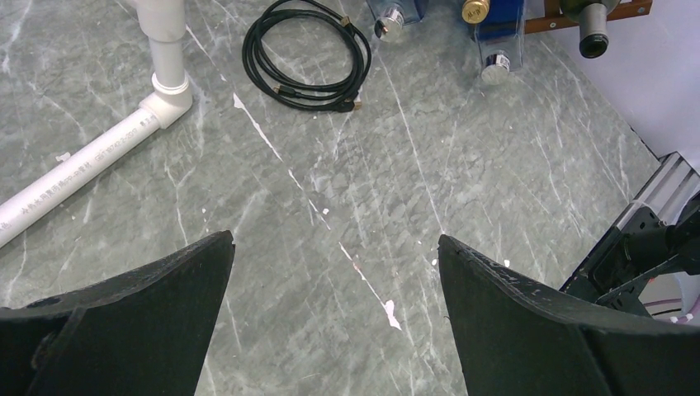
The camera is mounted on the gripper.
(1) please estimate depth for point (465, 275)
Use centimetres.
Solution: 11.3cm.
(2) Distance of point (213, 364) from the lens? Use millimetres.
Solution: 318mm.
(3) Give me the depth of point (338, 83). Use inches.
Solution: 18.1in.
